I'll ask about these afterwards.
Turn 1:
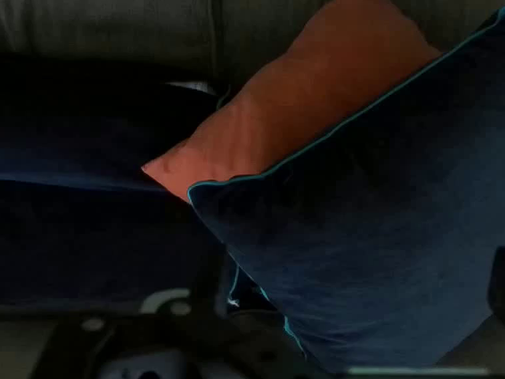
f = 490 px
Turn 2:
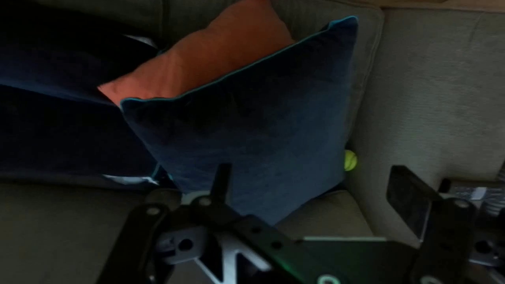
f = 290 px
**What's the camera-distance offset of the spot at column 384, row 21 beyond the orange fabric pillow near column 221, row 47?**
15.7 cm.

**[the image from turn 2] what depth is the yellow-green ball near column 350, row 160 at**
83.3 cm.

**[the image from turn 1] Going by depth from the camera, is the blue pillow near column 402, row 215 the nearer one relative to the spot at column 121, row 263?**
Yes.

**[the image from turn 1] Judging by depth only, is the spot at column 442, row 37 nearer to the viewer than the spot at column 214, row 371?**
No.

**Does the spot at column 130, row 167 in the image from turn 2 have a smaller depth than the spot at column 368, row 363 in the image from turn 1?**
No.

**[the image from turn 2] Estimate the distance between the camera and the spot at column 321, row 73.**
49.3 cm.

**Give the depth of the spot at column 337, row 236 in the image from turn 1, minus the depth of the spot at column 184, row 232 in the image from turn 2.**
37.9 cm.

